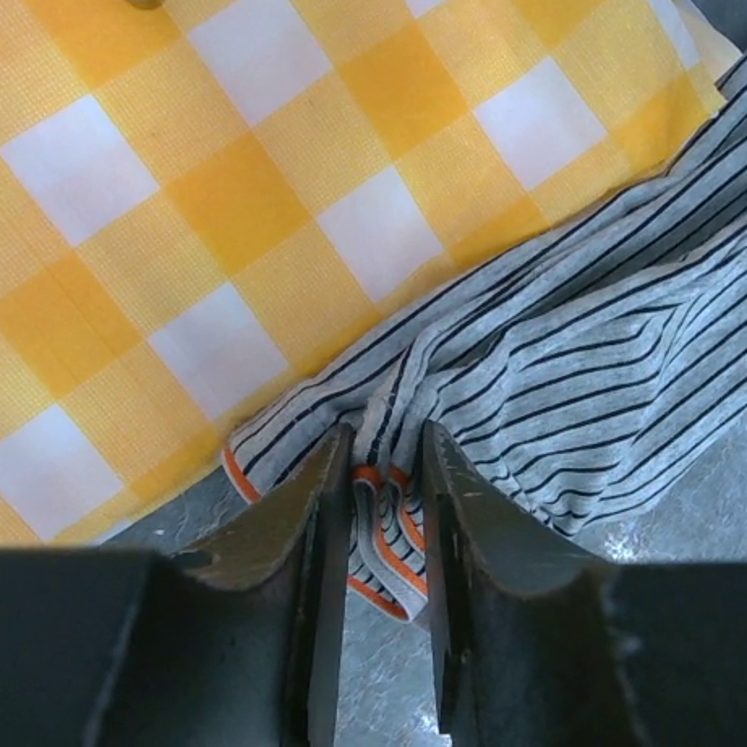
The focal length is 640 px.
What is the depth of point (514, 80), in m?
0.165
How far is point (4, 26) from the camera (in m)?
0.138
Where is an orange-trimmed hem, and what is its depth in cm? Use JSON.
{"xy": [357, 584], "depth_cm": 16.1}
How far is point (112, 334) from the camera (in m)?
0.150
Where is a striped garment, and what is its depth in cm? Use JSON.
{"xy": [584, 362], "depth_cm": 16.0}
